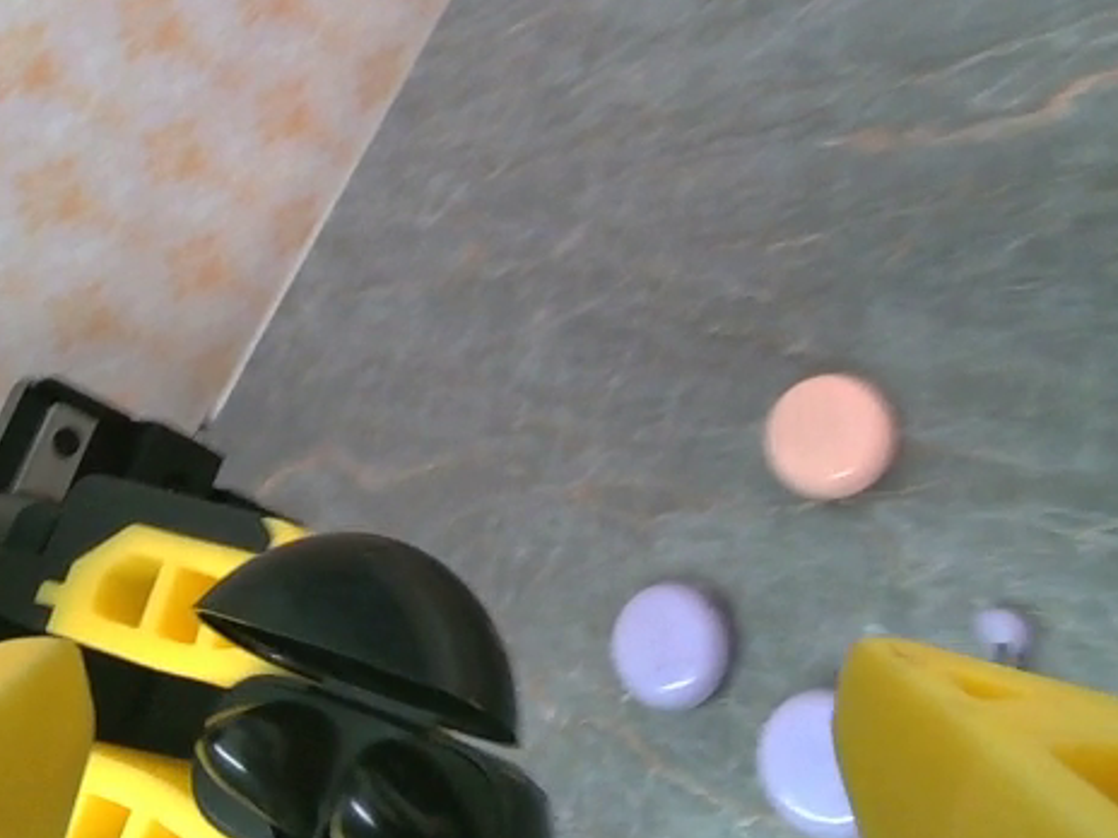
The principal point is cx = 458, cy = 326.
position of the black earbud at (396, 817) wrt camera, x right, y down, z forward, units inches?
-0.3, 2.2, 4.2

Measured from the camera, what are the coordinates of the pale pink disc along x right, y down, z forward? Please use inches.
5.6, 1.6, 14.2

